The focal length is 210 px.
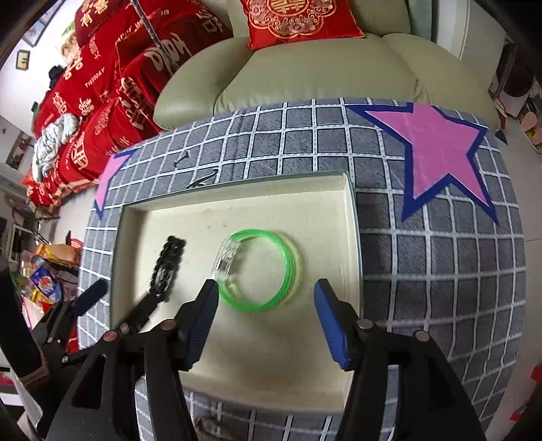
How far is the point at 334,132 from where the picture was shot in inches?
8.67

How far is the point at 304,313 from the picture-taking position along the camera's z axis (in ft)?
0.581

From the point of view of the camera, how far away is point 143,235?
262 millimetres

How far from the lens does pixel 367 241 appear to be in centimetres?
18.0

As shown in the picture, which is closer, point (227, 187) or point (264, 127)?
point (227, 187)

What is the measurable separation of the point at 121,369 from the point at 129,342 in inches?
0.61

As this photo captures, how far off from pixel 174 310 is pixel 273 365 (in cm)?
12.8

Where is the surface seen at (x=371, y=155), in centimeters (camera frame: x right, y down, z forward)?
(11.8, -8.4, 19.9)

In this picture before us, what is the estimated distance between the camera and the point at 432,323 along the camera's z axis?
0.451ft

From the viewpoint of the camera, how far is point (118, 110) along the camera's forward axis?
0.682 meters

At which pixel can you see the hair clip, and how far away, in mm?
(169, 262), 225 mm

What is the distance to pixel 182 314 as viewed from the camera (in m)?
0.084

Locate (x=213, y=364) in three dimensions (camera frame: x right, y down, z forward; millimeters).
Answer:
(-55, 141, 185)

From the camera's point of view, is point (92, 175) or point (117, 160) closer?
point (117, 160)

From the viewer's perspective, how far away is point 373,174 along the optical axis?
19.4 centimetres

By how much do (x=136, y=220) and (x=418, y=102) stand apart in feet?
1.489

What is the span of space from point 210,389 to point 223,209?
0.198m

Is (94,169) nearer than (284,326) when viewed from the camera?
No
